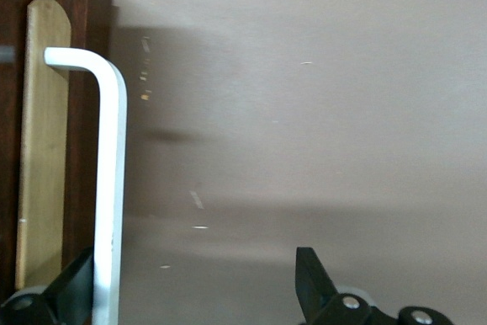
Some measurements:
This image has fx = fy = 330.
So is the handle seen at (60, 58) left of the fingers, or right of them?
Looks like left.

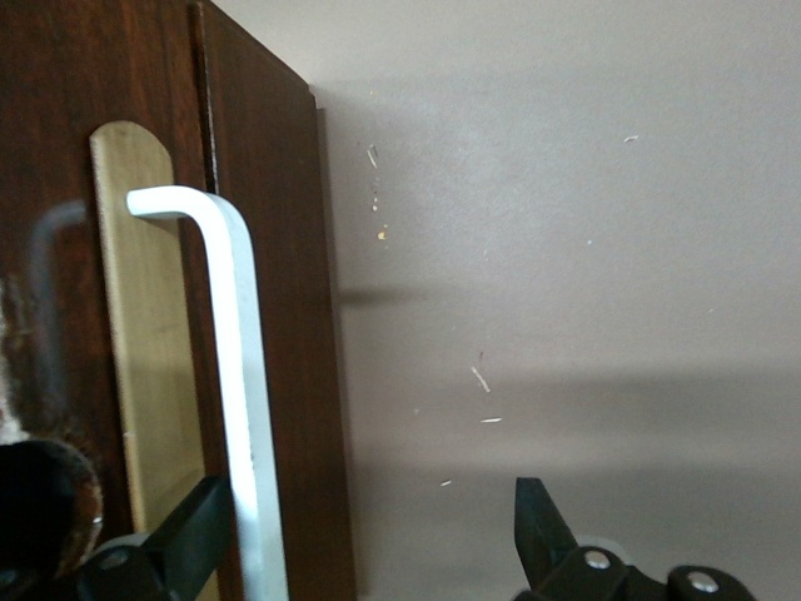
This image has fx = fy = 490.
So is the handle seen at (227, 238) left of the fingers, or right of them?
Looks like left.

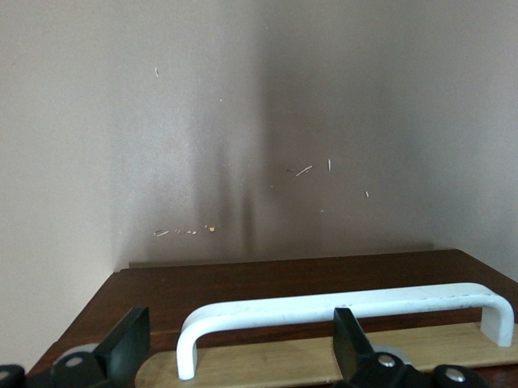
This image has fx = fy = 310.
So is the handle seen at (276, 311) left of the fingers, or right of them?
Looks like right.

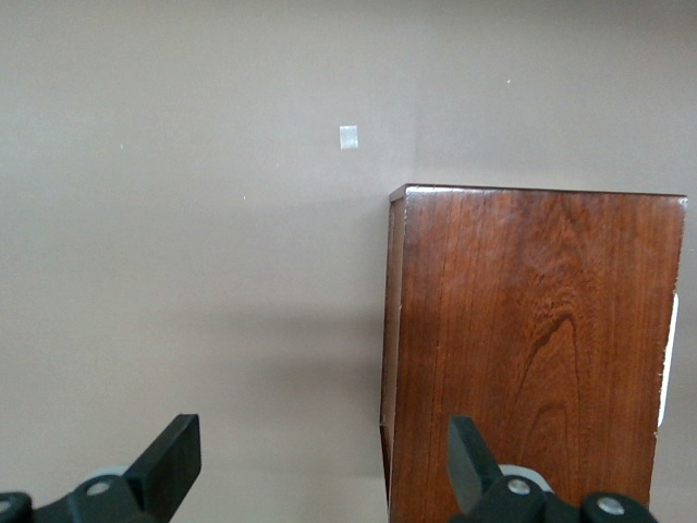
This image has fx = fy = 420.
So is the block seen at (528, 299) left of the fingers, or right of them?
Looks like right.

